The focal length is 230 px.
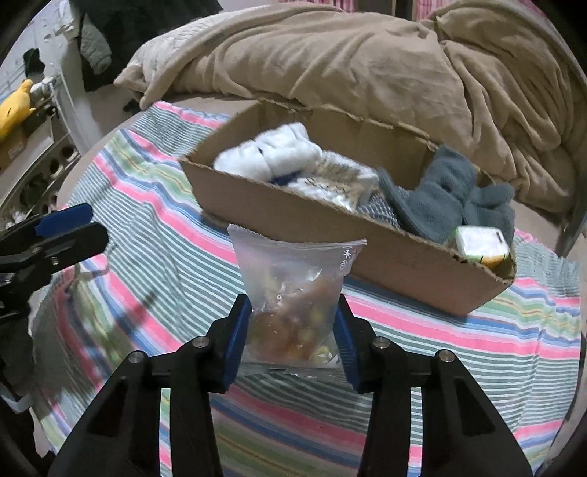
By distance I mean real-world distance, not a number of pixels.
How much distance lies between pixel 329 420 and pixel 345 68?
0.452 meters

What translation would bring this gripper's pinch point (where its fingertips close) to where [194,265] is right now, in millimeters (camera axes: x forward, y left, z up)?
(47, 80, 16)

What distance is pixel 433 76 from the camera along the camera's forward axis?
0.235 metres

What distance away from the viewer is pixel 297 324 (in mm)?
103

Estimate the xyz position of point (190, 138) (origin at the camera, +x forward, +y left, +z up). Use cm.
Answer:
(30.6, 15.7, 16.2)

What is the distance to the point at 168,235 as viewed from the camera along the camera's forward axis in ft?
0.625

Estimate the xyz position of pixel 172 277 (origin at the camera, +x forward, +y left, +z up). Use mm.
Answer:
(166, 96, -30)

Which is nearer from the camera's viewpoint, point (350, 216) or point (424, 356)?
point (424, 356)

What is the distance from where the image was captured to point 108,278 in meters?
0.156

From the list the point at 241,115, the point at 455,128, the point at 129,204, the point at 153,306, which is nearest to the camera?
the point at 153,306

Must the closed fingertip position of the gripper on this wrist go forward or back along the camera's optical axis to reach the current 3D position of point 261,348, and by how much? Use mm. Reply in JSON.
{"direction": "back", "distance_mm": 19}

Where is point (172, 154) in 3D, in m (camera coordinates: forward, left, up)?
(0.301, 0.182, 0.134)

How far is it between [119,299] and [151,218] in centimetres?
8.8

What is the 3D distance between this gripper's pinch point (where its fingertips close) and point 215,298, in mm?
64

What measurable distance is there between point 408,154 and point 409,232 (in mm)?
90

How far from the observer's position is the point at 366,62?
0.275 m

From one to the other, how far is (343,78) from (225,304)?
0.381 meters

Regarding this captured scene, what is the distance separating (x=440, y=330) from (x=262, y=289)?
134 mm

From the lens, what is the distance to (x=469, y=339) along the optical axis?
0.121 m

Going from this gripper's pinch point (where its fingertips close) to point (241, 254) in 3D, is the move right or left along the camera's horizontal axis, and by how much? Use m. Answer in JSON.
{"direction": "left", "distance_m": 0.027}

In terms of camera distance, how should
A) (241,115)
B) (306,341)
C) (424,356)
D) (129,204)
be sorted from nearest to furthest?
(424,356) → (306,341) → (241,115) → (129,204)

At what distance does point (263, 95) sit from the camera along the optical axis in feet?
1.369

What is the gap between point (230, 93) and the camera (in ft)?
1.406

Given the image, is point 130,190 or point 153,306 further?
point 130,190

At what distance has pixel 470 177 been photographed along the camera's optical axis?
13.4 centimetres

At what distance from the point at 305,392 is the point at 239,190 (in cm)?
13.9

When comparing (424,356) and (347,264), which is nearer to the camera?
(424,356)
